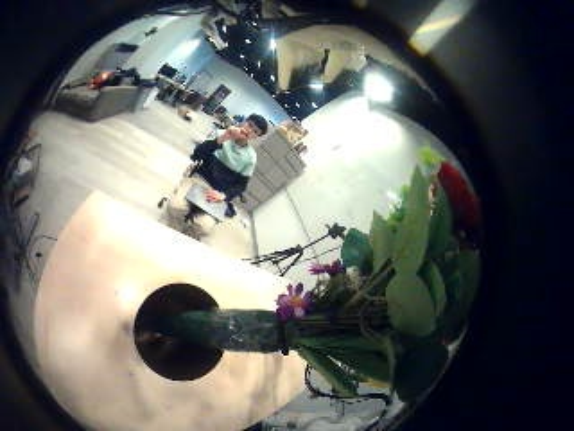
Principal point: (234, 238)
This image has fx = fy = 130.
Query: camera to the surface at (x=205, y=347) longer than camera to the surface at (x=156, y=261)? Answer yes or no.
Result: no
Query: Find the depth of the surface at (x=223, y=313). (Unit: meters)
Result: 0.13 m
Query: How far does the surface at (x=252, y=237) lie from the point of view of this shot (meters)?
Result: 2.26 m
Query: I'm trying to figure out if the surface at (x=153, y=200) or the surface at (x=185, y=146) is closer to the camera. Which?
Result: the surface at (x=153, y=200)
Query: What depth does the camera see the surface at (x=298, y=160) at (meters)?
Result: 1.79 m
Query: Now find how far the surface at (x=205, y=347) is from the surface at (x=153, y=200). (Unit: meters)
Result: 1.53 m
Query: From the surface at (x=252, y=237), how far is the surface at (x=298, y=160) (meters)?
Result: 1.47 m
